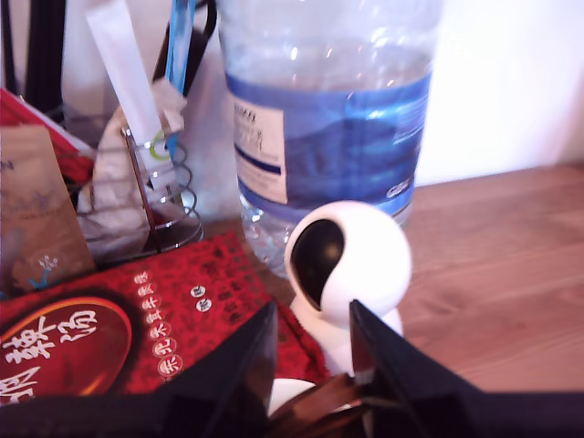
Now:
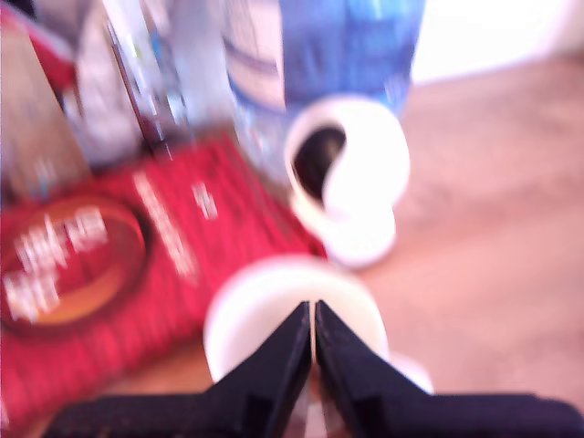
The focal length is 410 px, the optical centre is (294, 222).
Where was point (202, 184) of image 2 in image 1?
[200, 278]
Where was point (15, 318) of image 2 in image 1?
out of view
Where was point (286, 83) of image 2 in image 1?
[289, 188]
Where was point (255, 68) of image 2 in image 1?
[259, 171]
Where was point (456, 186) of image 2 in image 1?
[467, 291]
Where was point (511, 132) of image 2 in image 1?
[523, 238]
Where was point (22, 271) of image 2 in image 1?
[4, 363]
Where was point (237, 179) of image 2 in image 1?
[237, 275]
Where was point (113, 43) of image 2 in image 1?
[130, 145]
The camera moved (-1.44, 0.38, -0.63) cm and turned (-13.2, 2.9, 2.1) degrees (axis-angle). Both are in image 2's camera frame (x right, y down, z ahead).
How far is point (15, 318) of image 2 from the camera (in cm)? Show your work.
In image 1: out of view, so can't triangulate
Estimated depth ≈ 23.1 cm
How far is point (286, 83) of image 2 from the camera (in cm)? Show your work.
In image 1: (289, 188)
Lens distortion: small
With the camera's turn undone = (289, 188) rotated by (13.2, -2.9, -2.1) degrees = (264, 90)
Shift in x = 264 - 286 = -22 px
Pixels from centre = 264 - 294 = -30 px
Depth = (focal length * move right - pixels from centre * move ahead) / shift = (410 * (-1.44) - (-30) * (-0.63)) / (-22) = (-590.4 - 18.9) / (-22) = -609.3 / (-22) = 27.7 cm
